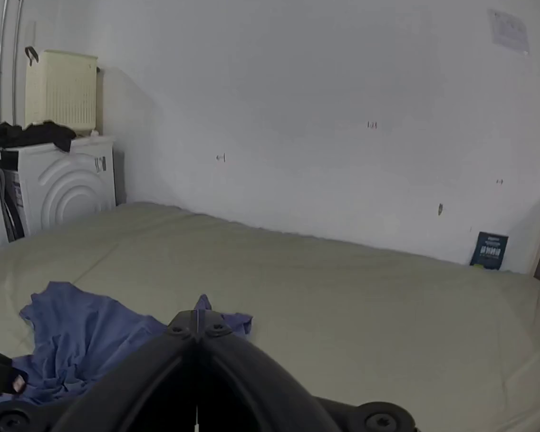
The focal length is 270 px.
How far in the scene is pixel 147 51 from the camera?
1.149 m

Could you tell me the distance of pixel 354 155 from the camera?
104.5cm

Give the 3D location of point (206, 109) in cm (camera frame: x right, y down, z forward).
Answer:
(-28.1, -49.6, 116.2)

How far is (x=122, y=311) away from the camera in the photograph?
515 mm

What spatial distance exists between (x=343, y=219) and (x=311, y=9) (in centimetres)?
88.2

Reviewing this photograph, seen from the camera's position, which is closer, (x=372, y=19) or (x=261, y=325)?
(x=261, y=325)

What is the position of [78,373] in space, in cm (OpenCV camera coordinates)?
(-29.7, 27.6, 32.0)

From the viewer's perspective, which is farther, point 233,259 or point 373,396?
point 233,259

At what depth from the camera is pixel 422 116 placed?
3.043ft

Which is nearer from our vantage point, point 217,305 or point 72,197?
point 217,305

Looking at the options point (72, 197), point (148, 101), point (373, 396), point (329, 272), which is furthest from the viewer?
point (148, 101)

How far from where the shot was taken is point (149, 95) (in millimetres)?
1220

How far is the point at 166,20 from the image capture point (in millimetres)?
1070

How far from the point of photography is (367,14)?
0.858m

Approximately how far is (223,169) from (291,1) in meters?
0.826

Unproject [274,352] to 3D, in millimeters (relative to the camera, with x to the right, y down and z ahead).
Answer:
(20, 264, 490)

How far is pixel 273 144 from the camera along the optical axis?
3.700 ft

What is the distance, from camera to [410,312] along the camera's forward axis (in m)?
0.644

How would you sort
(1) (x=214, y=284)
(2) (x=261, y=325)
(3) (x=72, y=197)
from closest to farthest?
(2) (x=261, y=325), (1) (x=214, y=284), (3) (x=72, y=197)

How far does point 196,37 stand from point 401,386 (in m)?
1.454

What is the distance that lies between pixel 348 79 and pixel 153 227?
967 millimetres

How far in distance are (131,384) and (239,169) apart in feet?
3.855

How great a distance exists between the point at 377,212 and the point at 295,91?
0.587 metres
